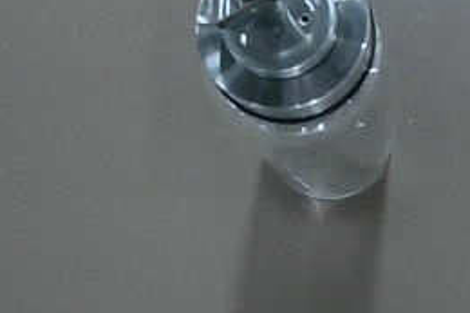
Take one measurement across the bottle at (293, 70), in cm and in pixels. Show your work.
True span ≈ 5.3 cm
Edges: (210, 80), (383, 61)
Span in the image = √((383 - 210)² + (80 - 61)²) = 174 px
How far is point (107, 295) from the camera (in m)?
0.392
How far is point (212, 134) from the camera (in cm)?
40.4
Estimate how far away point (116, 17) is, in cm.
42.1
